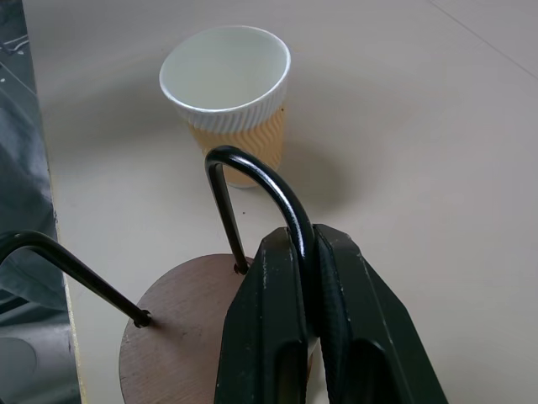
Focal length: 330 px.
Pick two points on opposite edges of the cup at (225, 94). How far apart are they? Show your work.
Physical size ≈ 6.6 cm
Opposite edges: (161, 88), (283, 100)
Apparent size = √((283 − 161)² + (100 − 88)²) = 123 px
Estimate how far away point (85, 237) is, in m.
0.231
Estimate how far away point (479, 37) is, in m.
0.299
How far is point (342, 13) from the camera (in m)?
0.328
